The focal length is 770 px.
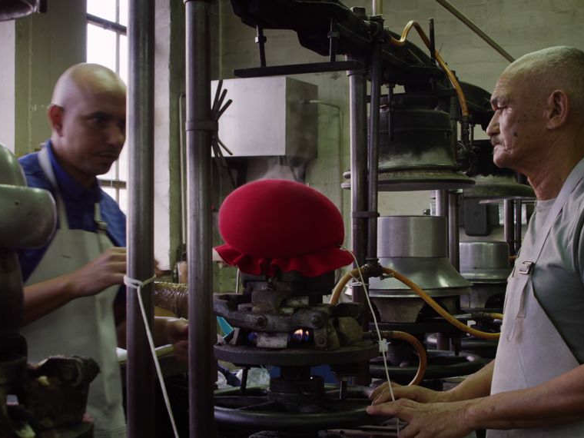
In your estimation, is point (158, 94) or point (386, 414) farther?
point (158, 94)

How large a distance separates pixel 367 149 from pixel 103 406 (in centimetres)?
97

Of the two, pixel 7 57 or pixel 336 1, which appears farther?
pixel 7 57

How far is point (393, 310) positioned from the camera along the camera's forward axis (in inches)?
89.7

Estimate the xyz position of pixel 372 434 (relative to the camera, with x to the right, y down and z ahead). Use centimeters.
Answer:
(19, 50, 178)

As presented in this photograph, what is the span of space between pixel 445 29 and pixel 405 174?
4141 millimetres

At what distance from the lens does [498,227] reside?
5.95 m

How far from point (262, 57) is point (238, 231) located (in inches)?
16.3

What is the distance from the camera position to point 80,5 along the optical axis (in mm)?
4762

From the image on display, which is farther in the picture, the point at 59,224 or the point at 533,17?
the point at 533,17

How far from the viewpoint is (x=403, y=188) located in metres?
2.39

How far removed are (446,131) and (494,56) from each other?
3960 millimetres

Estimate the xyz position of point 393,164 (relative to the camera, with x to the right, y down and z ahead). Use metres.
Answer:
(0.29, -0.16, 2.21)

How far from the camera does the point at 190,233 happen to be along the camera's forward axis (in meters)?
1.19

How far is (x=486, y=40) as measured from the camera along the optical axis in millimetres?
3562

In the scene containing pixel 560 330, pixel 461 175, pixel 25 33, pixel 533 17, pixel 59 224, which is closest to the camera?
pixel 560 330

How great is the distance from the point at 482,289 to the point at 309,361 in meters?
2.11

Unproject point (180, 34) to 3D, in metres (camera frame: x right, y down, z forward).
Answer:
(-0.90, -1.49, 6.24)

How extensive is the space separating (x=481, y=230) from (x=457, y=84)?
335 centimetres

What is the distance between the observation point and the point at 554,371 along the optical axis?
1.31m

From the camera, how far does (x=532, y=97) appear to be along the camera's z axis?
4.65 feet

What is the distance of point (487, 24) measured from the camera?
19.5ft

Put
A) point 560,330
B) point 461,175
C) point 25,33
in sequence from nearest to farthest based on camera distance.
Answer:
point 560,330 → point 461,175 → point 25,33
